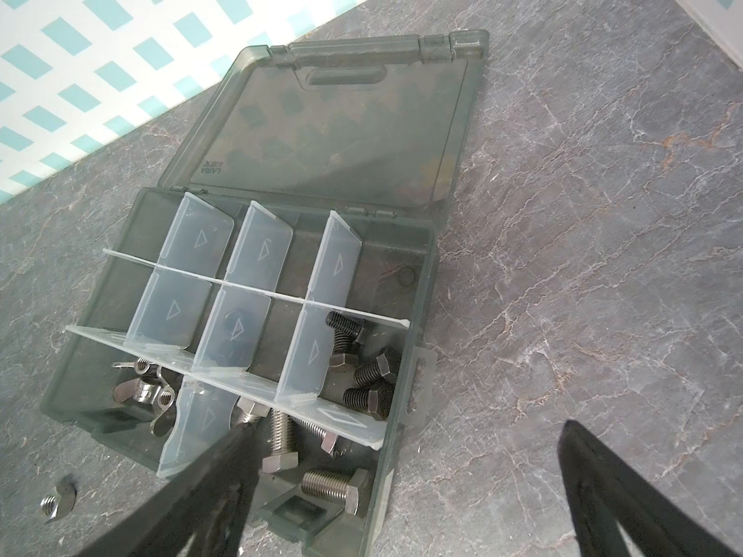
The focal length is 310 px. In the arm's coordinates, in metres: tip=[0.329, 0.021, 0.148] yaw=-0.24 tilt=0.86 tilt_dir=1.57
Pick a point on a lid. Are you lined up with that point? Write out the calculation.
Lid: pixel (330, 124)
Going straight down, the gripper lands at: (459, 413)
Gap right in the picture ≈ -0.114 m
Gap up in the picture ≈ 0.258 m
Picture right, in the arm's axes = (cos(yaw), sin(yaw)) = (cos(-0.24), sin(-0.24)) = (0.971, -0.238)
Picture up, in the arm's axes = (-sin(yaw), cos(yaw)) = (0.238, 0.971)
Move = gap right × picture right + gap up × picture up = -0.114 × (0.971, -0.238) + 0.258 × (0.238, 0.971) = (-0.049, 0.278) m
Goal = tip + move = (0.329, 0.021) + (-0.049, 0.278) = (0.280, 0.299) m
Length of the move = √((-0.049)² + 0.278²) = 0.282 m
Lined up (within 0.02 m)? 0.282 ≥ 0.02, so no
